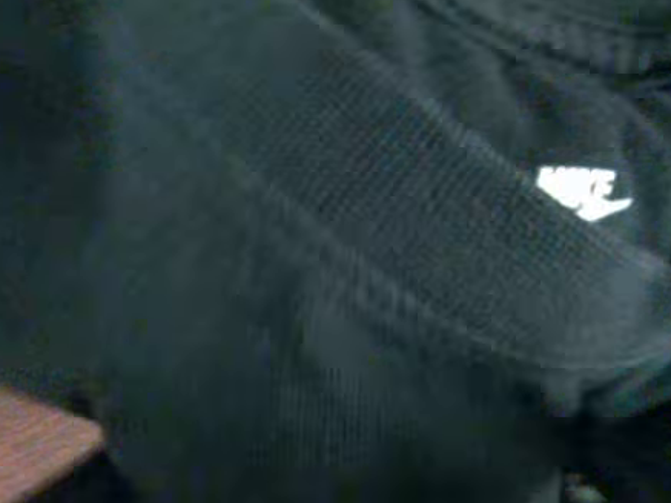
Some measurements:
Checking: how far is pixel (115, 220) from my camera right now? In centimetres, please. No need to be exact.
About 8 cm
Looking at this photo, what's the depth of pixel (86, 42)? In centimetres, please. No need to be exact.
About 9 cm
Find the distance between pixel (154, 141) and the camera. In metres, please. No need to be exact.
About 0.08 m
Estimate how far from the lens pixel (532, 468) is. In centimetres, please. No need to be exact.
About 8 cm
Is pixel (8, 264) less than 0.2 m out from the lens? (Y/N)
Y
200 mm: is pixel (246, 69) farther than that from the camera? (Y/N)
N
